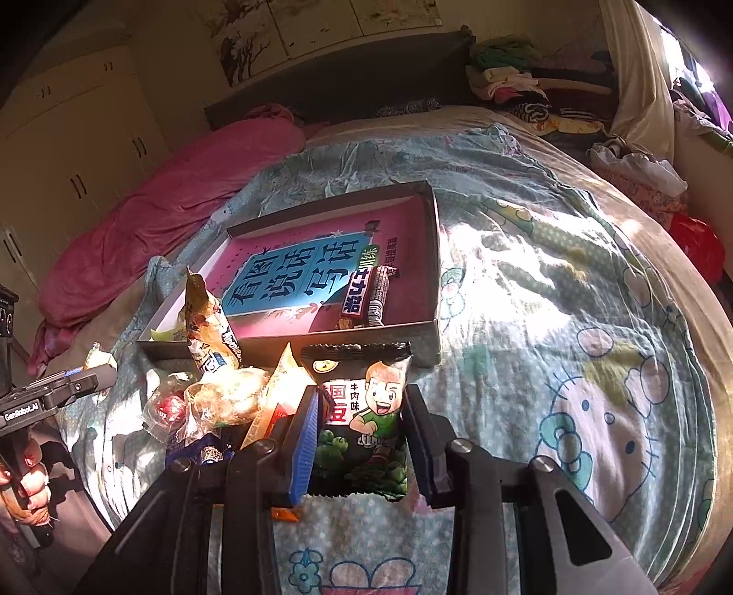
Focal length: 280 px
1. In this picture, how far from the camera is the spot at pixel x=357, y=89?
1.448 m.
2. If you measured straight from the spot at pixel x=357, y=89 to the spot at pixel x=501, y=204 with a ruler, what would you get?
1.903 m.
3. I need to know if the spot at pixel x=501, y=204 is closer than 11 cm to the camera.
No.
